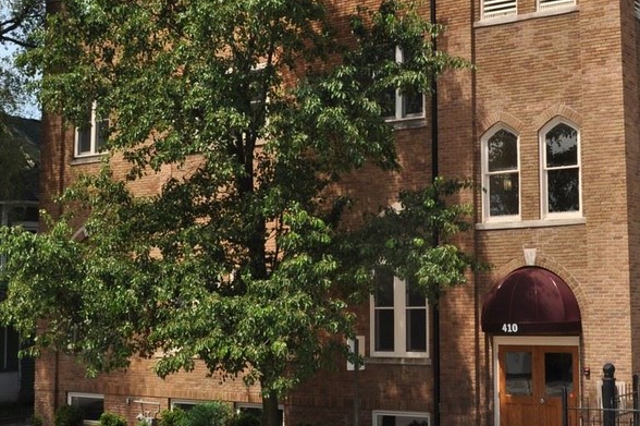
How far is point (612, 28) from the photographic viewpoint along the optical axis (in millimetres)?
19122

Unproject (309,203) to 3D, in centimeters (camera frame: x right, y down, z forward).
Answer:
(-18, -18, 1978)

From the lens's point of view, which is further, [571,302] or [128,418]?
[128,418]

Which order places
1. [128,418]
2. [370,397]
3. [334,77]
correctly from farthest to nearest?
[128,418], [370,397], [334,77]

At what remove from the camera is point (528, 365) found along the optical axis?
2020 centimetres

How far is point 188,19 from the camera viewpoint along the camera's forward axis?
1822cm

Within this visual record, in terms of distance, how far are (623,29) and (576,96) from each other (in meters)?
1.51

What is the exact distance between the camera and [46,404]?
91.5 ft

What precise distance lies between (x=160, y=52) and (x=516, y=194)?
284 inches

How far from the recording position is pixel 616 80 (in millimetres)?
18980

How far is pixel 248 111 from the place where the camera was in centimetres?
1894

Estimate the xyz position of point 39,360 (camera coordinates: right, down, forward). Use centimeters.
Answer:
(-701, 369, 2803)

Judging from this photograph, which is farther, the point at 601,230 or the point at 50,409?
the point at 50,409

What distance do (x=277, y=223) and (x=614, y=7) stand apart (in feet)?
25.1

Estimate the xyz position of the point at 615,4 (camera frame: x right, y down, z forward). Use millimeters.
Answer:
(5477, -3867, 19129)

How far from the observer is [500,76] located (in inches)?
812

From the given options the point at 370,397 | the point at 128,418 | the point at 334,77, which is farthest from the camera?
the point at 128,418

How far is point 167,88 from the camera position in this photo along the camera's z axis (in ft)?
60.6

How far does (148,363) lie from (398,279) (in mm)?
8136

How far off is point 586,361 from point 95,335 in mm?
8616

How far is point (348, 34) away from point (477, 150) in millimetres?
3852

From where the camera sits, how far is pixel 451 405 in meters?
20.6
